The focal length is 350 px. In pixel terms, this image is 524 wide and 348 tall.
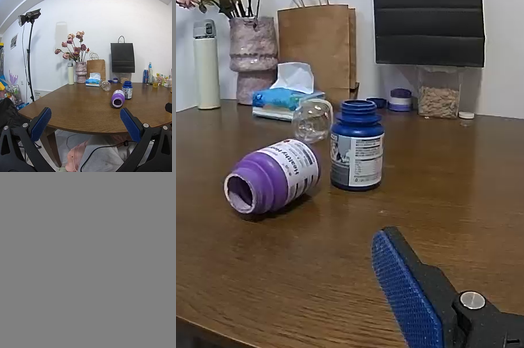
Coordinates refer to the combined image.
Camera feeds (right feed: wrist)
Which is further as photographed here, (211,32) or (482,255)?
(211,32)

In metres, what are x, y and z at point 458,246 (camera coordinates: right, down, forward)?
(0.101, 0.067, 0.309)

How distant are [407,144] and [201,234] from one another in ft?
1.28

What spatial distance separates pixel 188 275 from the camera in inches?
9.77

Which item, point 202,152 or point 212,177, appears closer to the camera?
point 212,177

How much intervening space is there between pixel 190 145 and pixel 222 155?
9.0 centimetres

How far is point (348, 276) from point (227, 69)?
0.90 metres

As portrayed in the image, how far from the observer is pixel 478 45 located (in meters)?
0.69

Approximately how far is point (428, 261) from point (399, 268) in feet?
0.65

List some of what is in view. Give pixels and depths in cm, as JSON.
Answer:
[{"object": "table", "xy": [468, 232], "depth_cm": 33.1}, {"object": "blue bottle", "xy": [357, 146], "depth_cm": 39.4}, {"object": "cup", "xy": [312, 120], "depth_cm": 57.6}]

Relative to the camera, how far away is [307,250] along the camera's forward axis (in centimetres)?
29.8

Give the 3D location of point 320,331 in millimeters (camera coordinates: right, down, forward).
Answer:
(-14, 101, 211)

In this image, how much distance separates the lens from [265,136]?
0.62m

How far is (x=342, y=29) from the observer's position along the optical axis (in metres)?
0.83

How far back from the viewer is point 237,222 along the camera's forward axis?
1.095 ft

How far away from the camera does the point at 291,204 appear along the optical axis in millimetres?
377

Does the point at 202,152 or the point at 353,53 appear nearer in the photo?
the point at 202,152

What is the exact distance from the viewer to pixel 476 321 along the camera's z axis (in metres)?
0.08
